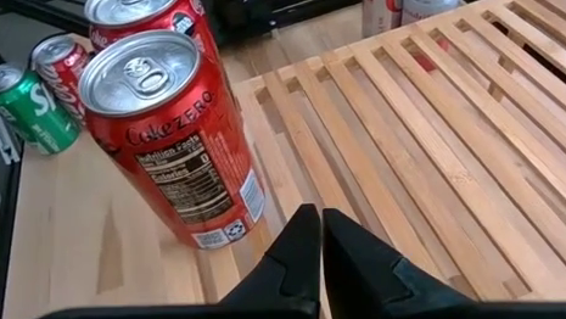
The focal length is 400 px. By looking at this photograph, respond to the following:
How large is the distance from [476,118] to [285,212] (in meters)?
0.160

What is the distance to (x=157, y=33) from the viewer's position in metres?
0.184

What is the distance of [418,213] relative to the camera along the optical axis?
25.4cm

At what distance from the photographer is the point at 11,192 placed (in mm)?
526

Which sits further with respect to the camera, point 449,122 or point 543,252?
point 449,122

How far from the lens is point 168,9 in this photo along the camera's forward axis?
0.656 feet

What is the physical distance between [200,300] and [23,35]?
2733 mm

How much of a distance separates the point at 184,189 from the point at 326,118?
0.148m

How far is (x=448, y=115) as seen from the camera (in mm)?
292

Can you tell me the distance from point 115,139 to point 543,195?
0.836ft

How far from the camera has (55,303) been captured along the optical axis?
1.389 ft

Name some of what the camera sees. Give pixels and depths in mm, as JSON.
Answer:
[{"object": "shelf", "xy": [477, 117], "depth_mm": 291}]

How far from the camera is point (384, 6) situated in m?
0.526

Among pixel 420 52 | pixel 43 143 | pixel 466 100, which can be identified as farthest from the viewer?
pixel 43 143

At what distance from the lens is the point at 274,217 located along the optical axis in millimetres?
263

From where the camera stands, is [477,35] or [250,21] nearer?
[477,35]

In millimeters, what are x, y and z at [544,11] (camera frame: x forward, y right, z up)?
(347, 237, 134)

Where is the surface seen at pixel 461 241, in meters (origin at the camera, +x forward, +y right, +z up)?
(0.235, 0.108, -0.049)
